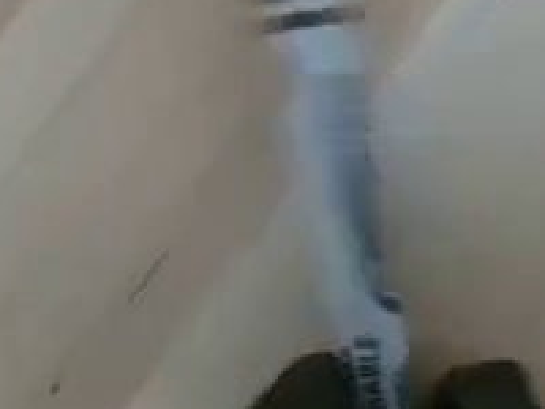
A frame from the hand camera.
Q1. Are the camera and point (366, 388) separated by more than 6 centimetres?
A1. Yes.

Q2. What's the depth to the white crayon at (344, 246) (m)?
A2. Roughly 0.091 metres.

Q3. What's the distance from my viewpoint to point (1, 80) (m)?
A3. Roughly 0.112 metres.

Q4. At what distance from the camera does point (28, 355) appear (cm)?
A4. Roughly 10.9 centimetres.

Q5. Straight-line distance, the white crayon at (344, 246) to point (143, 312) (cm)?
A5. Roughly 2.9 centimetres.

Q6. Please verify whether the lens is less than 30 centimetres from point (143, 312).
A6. Yes.

